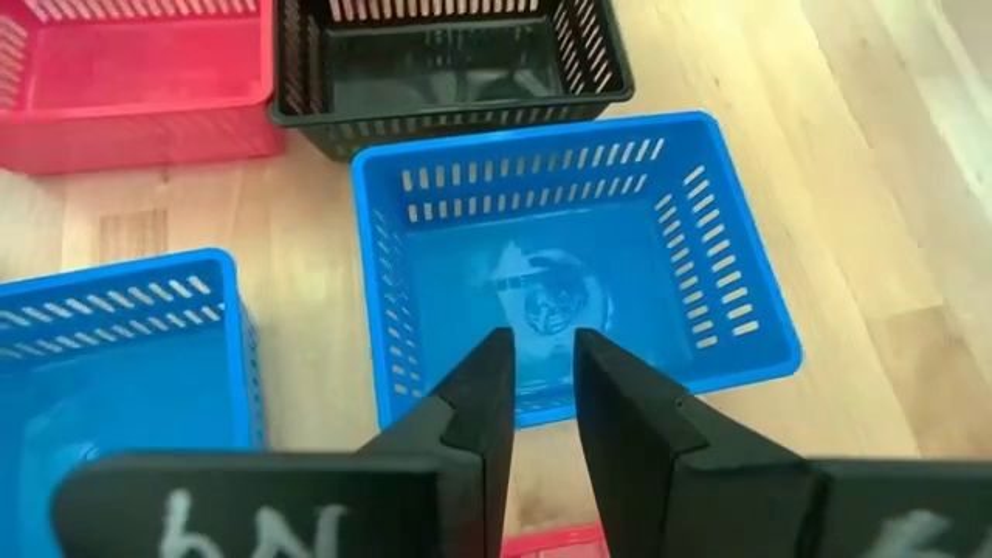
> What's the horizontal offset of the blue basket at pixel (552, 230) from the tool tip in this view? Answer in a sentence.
Laterally, the blue basket at pixel (552, 230) lies away from the gripper tips by 0.017 metres right.
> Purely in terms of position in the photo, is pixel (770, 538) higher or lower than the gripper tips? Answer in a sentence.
In the photo, pixel (770, 538) appears lower than the gripper tips.
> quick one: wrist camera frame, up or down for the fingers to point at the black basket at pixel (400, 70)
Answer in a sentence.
As shown by the wrist cam, the gripper reaches the black basket at pixel (400, 70) in aim by moving up.
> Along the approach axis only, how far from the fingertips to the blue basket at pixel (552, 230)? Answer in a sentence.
Only counting the approach direction, the blue basket at pixel (552, 230) is forward of the fingertip plane by 0.147 metres.
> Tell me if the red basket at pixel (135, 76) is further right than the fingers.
No.
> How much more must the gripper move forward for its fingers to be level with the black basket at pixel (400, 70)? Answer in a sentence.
Projected onto the approach axis, the distance from the fingertips to the black basket at pixel (400, 70) comes to 0.197 metres.
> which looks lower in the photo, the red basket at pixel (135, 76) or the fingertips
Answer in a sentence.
In the photo, the fingertips appear lower than the red basket at pixel (135, 76).
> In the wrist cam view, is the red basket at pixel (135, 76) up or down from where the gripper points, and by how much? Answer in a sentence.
Relative to where the jaws point in the wrist view, the red basket at pixel (135, 76) is 0.064 metres up.
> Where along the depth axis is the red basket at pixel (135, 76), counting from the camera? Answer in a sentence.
The depth of the red basket at pixel (135, 76) is 0.257 metres.
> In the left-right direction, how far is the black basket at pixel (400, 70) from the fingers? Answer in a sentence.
Relative to the jaws, the side-to-side position of the black basket at pixel (400, 70) is 0.063 metres left.
